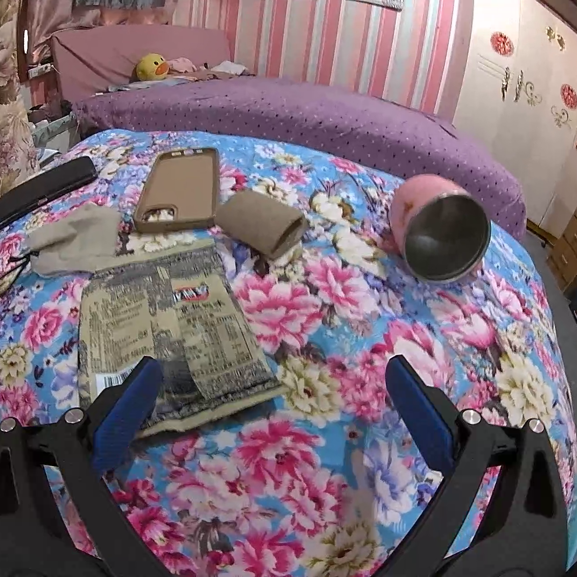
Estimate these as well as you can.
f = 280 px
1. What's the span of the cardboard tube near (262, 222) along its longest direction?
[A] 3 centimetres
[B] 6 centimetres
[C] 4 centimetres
B
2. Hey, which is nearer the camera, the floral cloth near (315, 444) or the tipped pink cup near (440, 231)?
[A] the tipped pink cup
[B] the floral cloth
B
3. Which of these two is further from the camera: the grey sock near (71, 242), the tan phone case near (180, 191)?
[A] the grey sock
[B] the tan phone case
B
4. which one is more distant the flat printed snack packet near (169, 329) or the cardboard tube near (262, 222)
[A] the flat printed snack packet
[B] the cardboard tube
B
